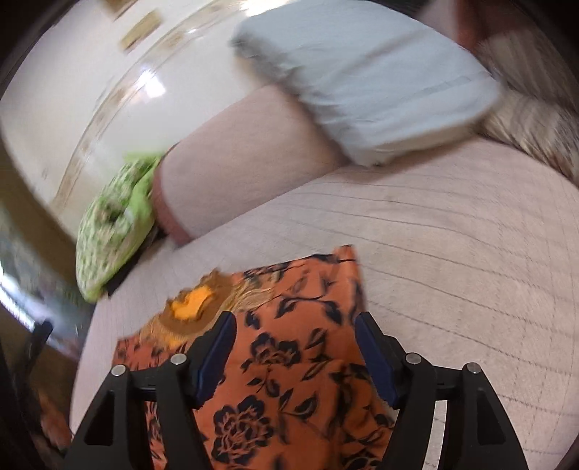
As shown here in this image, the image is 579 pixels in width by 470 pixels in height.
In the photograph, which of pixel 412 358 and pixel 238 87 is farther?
pixel 238 87

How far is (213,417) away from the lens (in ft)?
0.58

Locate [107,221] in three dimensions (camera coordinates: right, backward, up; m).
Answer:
(-0.485, -0.434, 0.081)

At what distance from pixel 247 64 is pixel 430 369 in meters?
0.79

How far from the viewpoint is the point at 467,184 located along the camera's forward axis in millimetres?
216

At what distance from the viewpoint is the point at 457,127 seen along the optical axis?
20.8 centimetres

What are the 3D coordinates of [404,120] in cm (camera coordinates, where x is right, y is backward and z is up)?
(14.4, -22.0, 16.6)

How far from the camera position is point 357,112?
23.2cm

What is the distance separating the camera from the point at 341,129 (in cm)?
25.0

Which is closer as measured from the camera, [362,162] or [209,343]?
[209,343]

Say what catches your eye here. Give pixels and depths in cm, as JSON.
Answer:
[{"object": "bed", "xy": [470, 271], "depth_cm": 15.8}, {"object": "orange floral garment", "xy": [289, 379], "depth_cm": 16.9}]

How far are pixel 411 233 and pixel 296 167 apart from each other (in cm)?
27.1

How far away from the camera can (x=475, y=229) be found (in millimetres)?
177

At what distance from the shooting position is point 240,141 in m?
0.42

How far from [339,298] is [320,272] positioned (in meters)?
0.04

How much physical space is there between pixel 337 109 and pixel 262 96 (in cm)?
25.2

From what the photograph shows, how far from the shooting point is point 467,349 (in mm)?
122

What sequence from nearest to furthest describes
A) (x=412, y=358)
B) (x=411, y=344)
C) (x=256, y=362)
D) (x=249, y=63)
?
(x=412, y=358)
(x=411, y=344)
(x=256, y=362)
(x=249, y=63)
